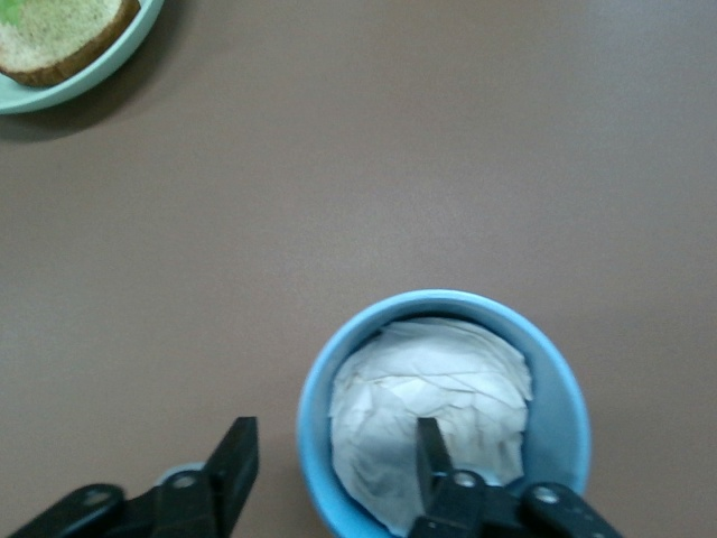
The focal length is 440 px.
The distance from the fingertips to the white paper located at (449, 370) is 5.1 cm.
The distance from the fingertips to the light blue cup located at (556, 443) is 8.6 cm.
